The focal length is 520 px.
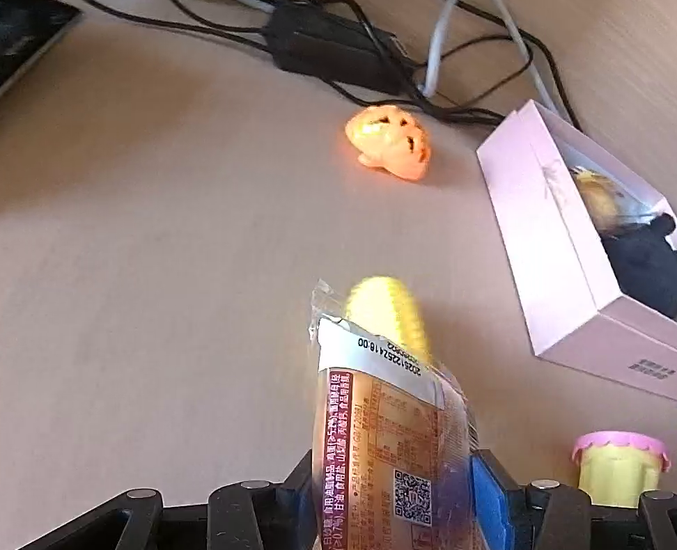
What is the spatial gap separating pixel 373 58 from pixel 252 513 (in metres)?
0.351

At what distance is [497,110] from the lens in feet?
1.453

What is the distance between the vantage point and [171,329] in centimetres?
19.7

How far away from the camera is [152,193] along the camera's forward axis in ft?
0.762

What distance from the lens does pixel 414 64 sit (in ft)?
1.392

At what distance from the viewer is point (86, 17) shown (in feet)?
0.946

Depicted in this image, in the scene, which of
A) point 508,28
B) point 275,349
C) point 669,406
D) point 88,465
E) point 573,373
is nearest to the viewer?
point 88,465

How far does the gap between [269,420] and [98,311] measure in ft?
0.258

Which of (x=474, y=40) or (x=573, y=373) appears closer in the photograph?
(x=573, y=373)

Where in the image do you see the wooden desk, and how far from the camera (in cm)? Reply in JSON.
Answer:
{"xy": [115, 327], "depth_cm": 18.6}

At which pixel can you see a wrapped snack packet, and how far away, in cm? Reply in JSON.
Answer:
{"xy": [395, 467], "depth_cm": 11.7}

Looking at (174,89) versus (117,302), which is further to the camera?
(174,89)

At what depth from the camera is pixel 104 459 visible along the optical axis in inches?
6.10

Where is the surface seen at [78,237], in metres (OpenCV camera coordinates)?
(-0.109, -0.018, 0.200)

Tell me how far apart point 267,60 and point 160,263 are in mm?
201

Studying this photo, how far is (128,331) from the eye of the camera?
7.37 inches

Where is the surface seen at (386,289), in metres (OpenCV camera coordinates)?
(0.021, 0.006, 0.227)

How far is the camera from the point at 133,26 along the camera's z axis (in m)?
0.304
